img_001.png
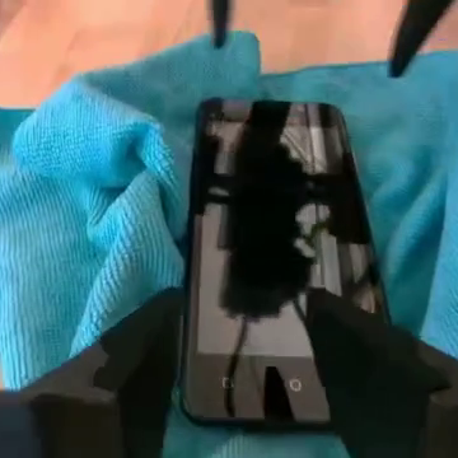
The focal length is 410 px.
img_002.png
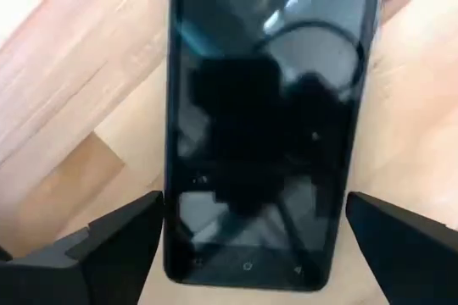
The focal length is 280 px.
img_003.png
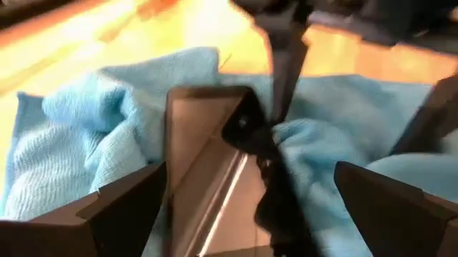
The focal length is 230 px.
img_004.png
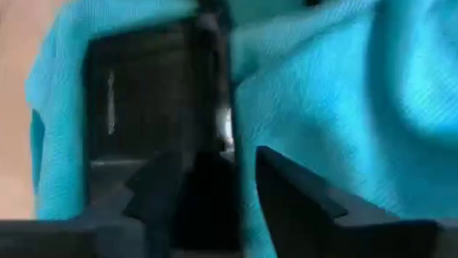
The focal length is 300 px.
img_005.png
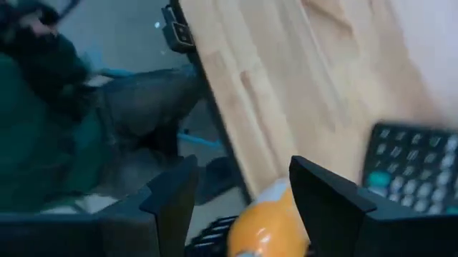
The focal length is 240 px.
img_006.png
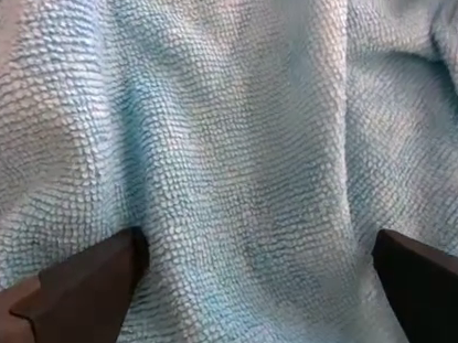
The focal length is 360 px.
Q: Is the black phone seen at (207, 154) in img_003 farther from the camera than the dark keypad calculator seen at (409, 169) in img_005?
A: Nope.
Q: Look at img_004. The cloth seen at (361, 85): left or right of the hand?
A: Right.
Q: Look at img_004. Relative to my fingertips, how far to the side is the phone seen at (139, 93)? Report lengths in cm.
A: 3.6 cm to the left.
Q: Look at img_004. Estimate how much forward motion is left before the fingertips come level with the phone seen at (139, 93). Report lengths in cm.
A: 2.8 cm.
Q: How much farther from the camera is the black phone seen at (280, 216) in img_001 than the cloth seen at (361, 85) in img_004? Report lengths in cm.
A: 5.1 cm.
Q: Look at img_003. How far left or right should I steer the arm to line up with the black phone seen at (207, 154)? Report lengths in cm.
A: 2.7 cm to the left.
